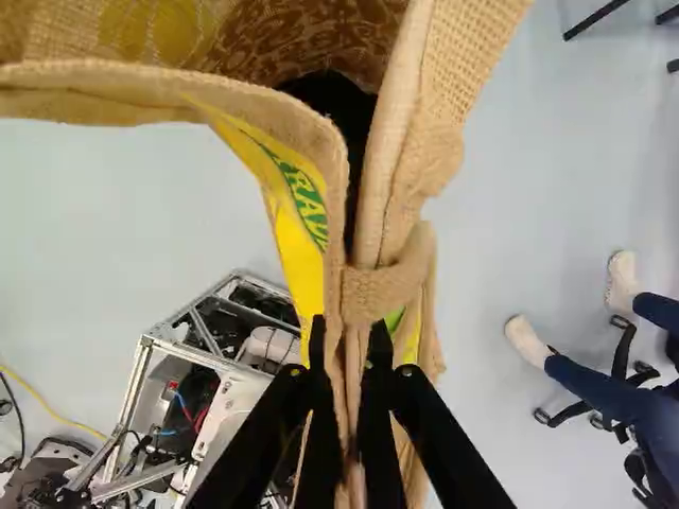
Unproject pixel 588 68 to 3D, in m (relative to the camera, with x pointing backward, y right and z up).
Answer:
(-0.936, 0.928, 0.768)

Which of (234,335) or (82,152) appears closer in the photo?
(234,335)

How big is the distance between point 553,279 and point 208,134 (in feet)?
5.142

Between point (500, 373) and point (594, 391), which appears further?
point (500, 373)

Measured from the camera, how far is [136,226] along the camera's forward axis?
3.209 ft

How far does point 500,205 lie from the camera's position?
3.450ft

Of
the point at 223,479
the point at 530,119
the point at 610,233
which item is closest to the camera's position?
the point at 223,479

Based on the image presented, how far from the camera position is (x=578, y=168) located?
1.033m

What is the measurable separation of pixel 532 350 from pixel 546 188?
0.709 meters

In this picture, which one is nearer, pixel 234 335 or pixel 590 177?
pixel 234 335

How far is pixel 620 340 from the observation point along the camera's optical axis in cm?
122.7

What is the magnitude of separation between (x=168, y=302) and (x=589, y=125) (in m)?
1.884

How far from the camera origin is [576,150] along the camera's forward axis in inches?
39.91

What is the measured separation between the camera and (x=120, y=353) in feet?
3.610

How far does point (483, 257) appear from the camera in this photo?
1.105 metres

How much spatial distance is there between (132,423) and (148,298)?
62.8 centimetres

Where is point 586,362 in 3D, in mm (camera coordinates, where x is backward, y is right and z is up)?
(-1279, 1220, -500)

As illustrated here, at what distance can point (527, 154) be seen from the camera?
3.300 ft

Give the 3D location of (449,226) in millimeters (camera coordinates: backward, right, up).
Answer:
(-1061, 418, 163)

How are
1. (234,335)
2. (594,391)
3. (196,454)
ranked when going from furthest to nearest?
(594,391), (234,335), (196,454)

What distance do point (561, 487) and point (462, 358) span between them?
1217 millimetres

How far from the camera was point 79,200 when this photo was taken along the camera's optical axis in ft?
3.077

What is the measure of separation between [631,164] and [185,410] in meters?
1.863
